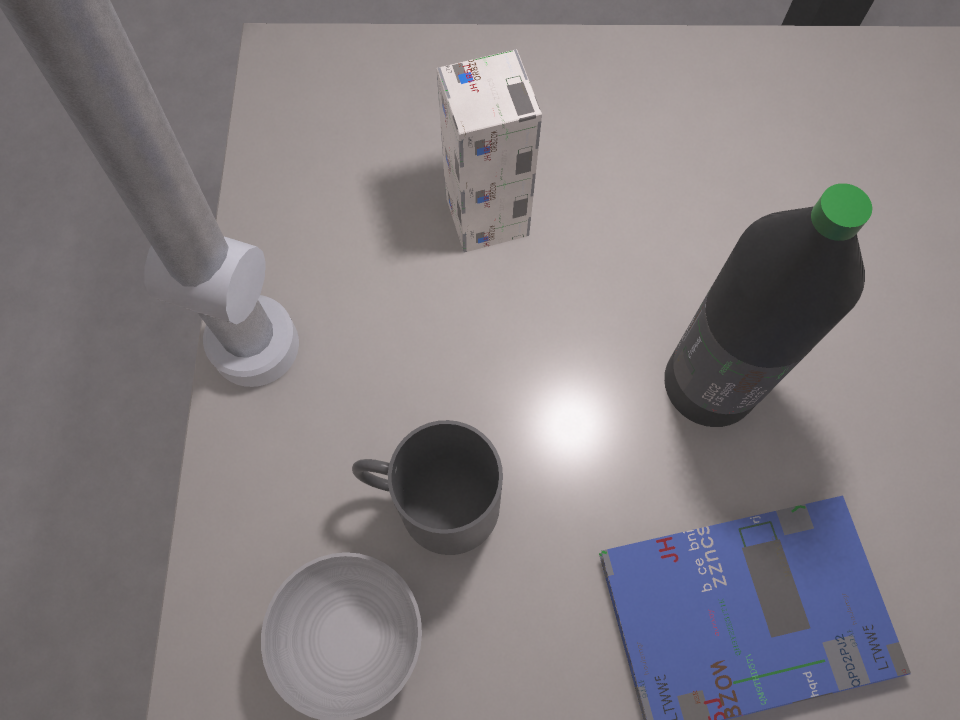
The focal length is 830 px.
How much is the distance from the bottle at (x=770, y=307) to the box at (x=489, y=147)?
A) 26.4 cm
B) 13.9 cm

A) 26.4 cm

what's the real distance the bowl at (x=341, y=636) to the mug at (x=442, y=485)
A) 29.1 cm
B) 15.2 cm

B) 15.2 cm

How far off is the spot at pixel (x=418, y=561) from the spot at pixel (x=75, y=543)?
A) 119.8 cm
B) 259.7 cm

A) 119.8 cm

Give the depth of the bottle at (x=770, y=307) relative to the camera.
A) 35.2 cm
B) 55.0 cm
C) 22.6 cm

B) 55.0 cm

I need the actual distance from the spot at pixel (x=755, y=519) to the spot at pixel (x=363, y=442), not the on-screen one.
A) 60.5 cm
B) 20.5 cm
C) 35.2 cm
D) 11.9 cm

C) 35.2 cm

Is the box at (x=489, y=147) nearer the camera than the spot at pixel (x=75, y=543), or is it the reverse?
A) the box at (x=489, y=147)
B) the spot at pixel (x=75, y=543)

A) the box at (x=489, y=147)

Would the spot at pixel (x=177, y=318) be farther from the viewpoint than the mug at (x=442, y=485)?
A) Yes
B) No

A) Yes

